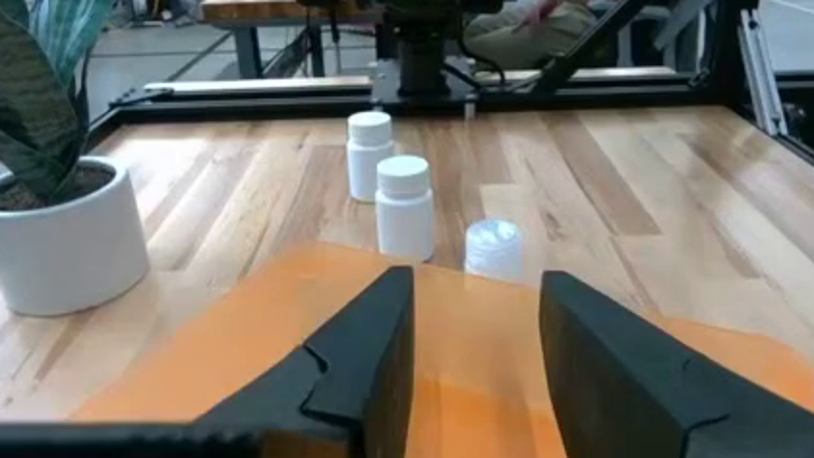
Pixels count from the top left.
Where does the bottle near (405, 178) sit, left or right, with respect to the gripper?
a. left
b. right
a
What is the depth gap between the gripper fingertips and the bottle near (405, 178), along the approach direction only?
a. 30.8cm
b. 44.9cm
a
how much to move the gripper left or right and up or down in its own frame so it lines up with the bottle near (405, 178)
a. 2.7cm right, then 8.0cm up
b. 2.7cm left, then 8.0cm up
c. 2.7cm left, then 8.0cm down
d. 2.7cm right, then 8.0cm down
c
